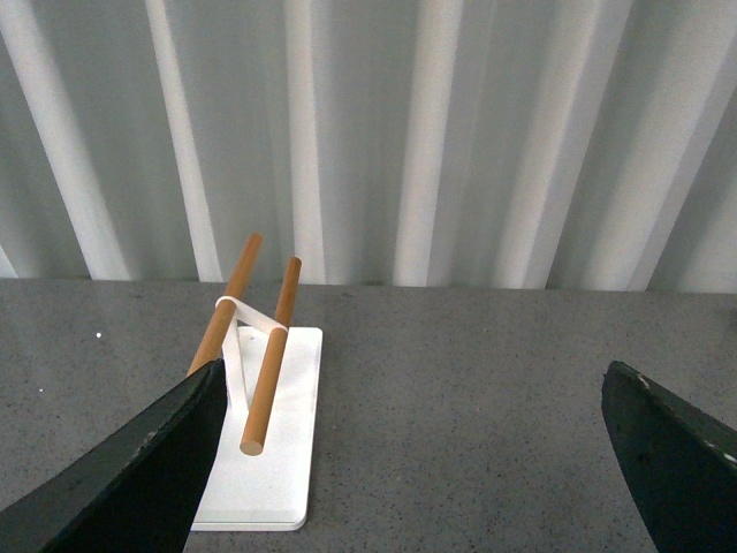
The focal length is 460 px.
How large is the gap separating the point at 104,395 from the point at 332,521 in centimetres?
27.8

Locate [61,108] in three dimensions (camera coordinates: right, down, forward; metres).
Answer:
(-0.358, -0.205, 0.533)

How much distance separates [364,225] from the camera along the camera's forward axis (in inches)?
26.06

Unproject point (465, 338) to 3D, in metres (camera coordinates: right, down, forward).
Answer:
(0.125, 0.069, 0.588)

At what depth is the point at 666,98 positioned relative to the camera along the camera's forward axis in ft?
1.789

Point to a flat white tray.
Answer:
(271, 451)

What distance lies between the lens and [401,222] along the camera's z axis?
647mm

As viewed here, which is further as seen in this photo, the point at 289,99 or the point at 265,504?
the point at 289,99

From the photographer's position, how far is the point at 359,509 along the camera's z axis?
0.381m

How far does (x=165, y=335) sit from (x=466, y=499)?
39.5 centimetres

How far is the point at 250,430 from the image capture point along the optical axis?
302 millimetres

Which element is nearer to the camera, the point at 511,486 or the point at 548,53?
the point at 511,486

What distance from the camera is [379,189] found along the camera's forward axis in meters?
0.639

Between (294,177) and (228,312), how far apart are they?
0.289 m

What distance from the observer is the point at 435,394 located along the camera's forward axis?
1.633 feet

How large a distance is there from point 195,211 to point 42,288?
0.255 meters

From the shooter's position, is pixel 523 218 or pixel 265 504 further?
pixel 523 218

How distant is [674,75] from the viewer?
0.530 metres
